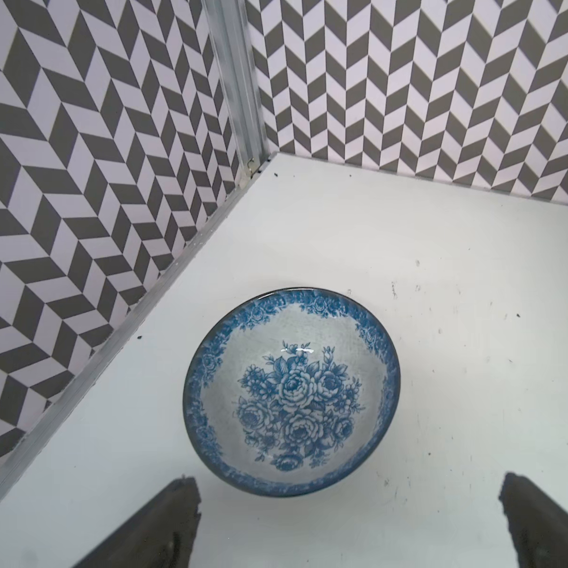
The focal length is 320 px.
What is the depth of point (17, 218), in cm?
22.9
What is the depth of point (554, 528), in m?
0.070
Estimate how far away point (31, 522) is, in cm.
19.4
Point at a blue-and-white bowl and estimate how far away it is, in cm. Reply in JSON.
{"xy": [291, 393], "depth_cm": 22.7}
